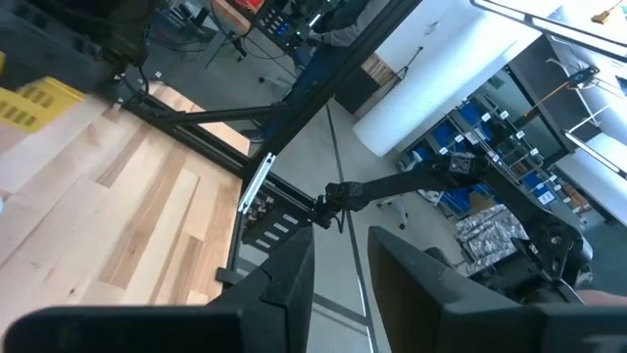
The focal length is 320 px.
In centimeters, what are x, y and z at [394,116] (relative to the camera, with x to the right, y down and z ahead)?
(120.3, -96.7, 484.7)

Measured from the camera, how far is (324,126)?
4.48 meters

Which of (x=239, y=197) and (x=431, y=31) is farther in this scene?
(x=431, y=31)

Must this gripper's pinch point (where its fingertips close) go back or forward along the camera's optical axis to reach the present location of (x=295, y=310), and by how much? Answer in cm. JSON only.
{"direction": "back", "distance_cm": 4.9}

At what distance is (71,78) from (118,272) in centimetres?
32.9

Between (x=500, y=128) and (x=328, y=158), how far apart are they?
2817mm

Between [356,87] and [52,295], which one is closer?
[52,295]

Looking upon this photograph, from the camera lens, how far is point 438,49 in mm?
4457

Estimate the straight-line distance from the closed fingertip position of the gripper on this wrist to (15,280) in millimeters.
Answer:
446

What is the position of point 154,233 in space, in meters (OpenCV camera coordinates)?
(-0.269, 0.090, 0.526)

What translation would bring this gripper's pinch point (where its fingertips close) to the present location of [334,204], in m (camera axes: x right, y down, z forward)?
(0.042, 0.049, 0.767)

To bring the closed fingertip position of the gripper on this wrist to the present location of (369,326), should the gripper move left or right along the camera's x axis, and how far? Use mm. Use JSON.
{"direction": "right", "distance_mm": 372}

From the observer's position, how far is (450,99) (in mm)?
4704

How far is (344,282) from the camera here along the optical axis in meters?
2.38

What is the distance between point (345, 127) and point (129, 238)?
15.468ft

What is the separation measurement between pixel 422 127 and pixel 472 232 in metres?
2.14

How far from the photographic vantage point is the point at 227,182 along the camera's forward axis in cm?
74.9

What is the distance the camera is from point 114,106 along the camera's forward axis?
0.64m

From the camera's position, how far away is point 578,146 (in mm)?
4863

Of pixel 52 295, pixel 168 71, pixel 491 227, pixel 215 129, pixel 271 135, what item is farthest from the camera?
pixel 491 227

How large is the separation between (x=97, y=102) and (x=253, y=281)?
2.365 feet

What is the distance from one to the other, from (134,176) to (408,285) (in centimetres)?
61.1

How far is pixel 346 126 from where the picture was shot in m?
5.09

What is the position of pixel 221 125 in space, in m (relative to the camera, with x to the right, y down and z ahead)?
(-0.262, -0.152, 0.887)

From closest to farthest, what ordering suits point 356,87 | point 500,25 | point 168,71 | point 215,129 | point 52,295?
point 52,295, point 215,129, point 168,71, point 500,25, point 356,87

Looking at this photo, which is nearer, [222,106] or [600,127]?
[222,106]

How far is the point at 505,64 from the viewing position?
4408 millimetres
